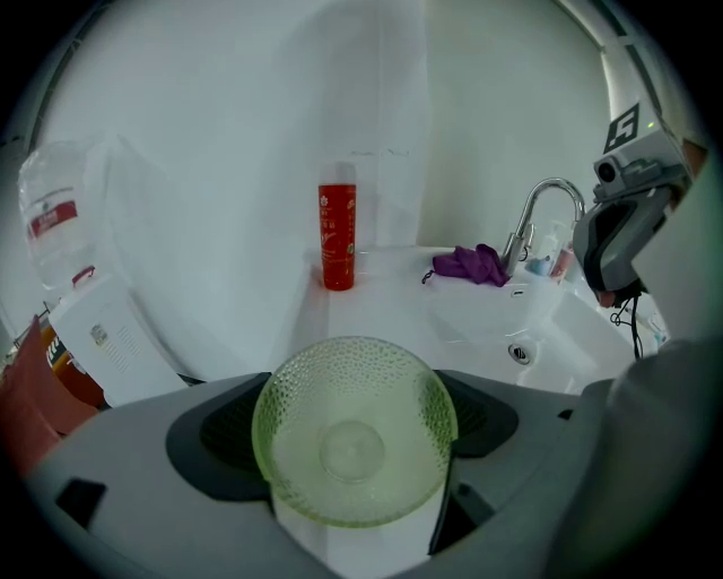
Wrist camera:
the crumpled cloth located at (471, 264) camera depth ... 13 in
est. distance the tall red plastic bottle located at (336, 240) to the crumpled cloth located at (471, 264) ... 12 in
measured depth of the tall red plastic bottle located at (336, 240) ... 10 in
